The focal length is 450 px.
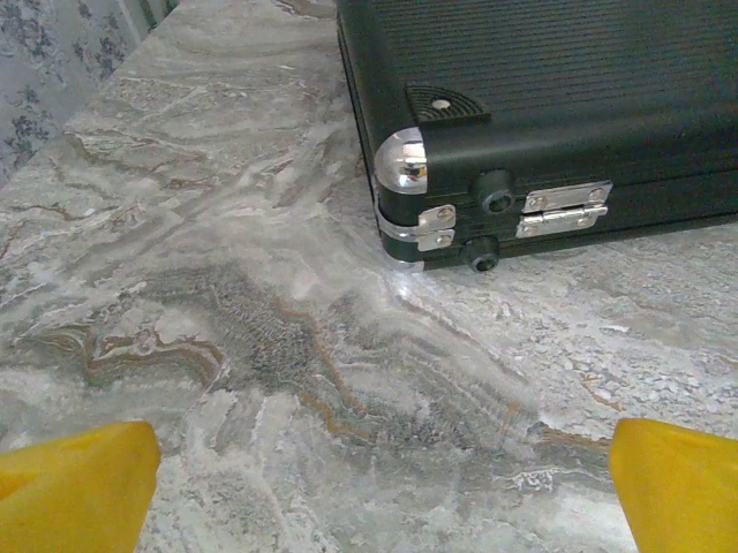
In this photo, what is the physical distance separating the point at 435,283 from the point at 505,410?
58 millimetres

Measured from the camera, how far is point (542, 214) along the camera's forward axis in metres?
0.168

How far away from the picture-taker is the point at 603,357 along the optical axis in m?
0.165

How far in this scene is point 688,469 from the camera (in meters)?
0.071

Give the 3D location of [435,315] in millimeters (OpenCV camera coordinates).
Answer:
(24, 15, 181)

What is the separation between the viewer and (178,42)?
334 millimetres

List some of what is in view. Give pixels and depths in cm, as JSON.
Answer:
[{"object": "black case", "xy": [555, 92], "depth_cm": 16.0}]

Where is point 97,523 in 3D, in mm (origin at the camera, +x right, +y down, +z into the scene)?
(-47, 42, 76)

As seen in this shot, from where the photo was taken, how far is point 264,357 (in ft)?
0.568

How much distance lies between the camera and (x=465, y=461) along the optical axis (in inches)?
5.75

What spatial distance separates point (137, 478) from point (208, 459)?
6.8 centimetres

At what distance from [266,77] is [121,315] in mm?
184

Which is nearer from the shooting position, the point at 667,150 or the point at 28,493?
the point at 28,493

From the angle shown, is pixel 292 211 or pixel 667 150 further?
pixel 292 211

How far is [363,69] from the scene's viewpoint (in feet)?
0.606

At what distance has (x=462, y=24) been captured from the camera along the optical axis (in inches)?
7.69

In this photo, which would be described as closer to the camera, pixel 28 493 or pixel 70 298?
pixel 28 493

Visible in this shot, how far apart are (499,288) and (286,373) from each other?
92 mm
